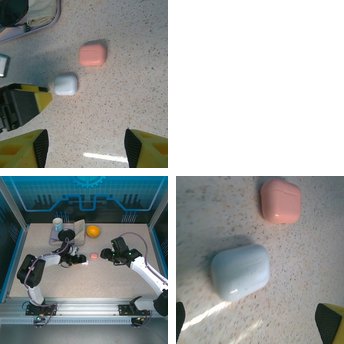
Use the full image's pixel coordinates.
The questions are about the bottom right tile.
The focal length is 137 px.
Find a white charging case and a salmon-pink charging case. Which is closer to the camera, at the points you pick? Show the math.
White charging case: pixel (240, 271), depth: about 11.0 cm
Salmon-pink charging case: pixel (280, 200), depth: about 13.7 cm
Compare the depths: 11.0 < 13.7
Closer: white charging case
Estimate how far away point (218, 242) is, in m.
0.12
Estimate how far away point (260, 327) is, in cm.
16.2
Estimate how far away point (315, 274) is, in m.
0.25
